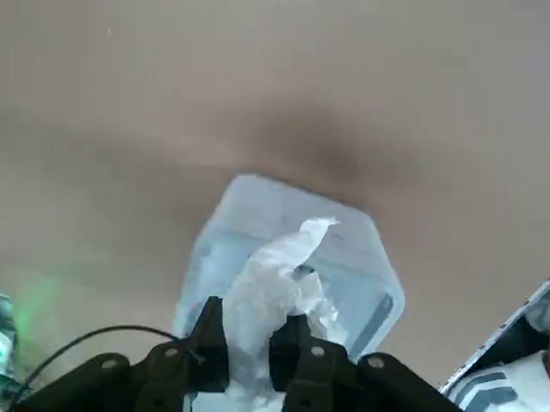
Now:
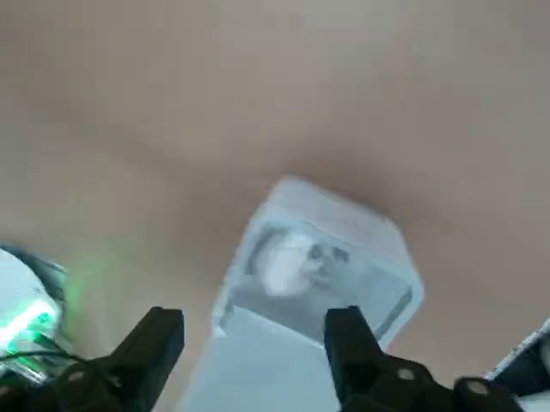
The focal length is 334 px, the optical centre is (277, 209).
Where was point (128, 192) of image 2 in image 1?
[63, 206]
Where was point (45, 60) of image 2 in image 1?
out of view
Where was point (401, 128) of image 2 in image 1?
[369, 109]
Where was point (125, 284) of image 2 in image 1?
[78, 306]
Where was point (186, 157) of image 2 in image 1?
[124, 161]
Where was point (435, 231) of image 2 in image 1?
[414, 221]
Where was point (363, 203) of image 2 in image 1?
[333, 198]
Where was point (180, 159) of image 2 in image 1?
[117, 164]
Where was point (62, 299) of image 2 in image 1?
[12, 328]
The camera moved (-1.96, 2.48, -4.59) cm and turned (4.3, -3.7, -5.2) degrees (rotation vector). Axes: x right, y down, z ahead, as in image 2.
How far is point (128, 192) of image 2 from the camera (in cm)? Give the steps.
Same point in image 1: (63, 206)
Lens distortion: small
Without the rotation = (63, 206) rotated by (-4.3, 3.7, 5.2) degrees = (92, 213)
Disparity in x = 92 − 128 = -36 px
Pixels from centre = 92 − 277 = -185 px
Depth = (focal length × move right − pixels from centre × move ahead) ÷ disparity = (334 × (-1.96) − (-185) × (-4.59)) ÷ (-36) = (-654.64 − 849.15) ÷ (-36) = -1503.79 ÷ (-36) = 41.8 cm
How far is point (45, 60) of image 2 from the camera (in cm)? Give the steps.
Same point in image 1: out of view, so can't triangulate
Estimated depth ≈ 36.2 cm
